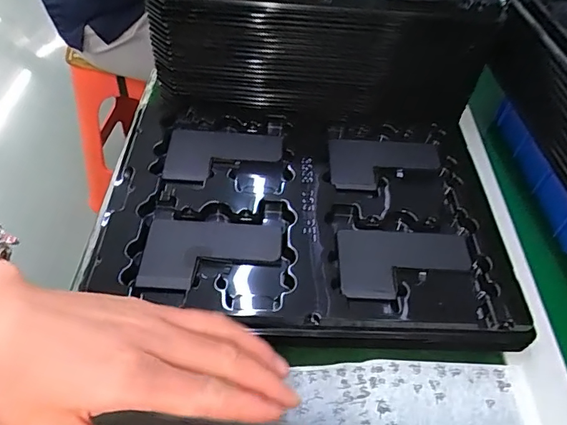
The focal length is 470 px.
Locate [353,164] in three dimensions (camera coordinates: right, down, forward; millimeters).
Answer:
(59, -40, 395)

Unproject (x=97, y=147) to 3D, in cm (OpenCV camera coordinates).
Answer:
(-45.4, -15.9, 114.4)

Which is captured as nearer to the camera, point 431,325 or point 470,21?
point 431,325

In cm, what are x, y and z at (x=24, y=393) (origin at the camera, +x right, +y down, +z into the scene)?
(-10.9, 7.6, 19.8)

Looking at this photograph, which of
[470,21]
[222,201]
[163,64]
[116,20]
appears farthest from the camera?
[116,20]

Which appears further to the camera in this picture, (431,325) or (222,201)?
(222,201)

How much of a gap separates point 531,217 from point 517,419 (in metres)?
0.29

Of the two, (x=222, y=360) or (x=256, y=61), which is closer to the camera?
(x=222, y=360)

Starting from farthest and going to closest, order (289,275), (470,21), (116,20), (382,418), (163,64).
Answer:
(116,20)
(163,64)
(470,21)
(289,275)
(382,418)

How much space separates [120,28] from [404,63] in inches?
24.34

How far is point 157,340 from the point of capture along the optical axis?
0.23 m

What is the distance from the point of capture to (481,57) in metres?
0.42

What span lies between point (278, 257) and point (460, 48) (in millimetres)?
248

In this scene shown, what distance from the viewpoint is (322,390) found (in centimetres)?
29.4

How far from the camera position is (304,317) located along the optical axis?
0.30 meters

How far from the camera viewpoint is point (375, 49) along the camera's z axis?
1.356 ft

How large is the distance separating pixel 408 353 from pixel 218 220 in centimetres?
16.3

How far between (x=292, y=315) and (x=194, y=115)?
21.2 centimetres

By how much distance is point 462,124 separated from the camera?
0.46 metres

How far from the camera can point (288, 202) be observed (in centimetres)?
35.3

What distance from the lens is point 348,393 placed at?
0.29 m

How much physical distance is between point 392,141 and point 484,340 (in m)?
0.19

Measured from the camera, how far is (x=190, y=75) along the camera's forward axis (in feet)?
1.40
